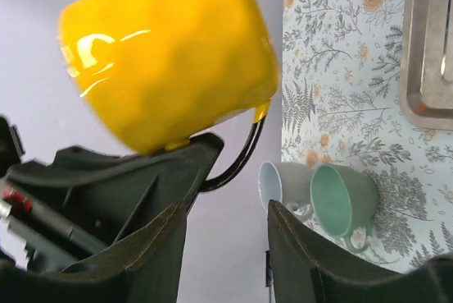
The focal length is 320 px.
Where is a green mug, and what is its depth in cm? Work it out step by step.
Location: (357, 197)
Edges: (335, 237), (350, 168)
Span in pixels = √((350 − 335)² + (237 − 168)²) = 71 px
Actual span ≈ 8.8 cm
Depth = focal length × actual span ÷ span in pixels = 320 × 8.8 ÷ 71 = 39.7 cm
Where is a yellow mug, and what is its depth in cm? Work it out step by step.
Location: (168, 51)
Edges: (77, 83), (263, 23)
Span in pixels = √((263 − 77)² + (83 − 23)²) = 195 px
Actual span ≈ 8.4 cm
Depth = focal length × actual span ÷ span in pixels = 320 × 8.4 ÷ 195 = 13.8 cm
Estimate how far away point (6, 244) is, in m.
0.557
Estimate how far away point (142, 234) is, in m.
0.102
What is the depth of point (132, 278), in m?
0.070
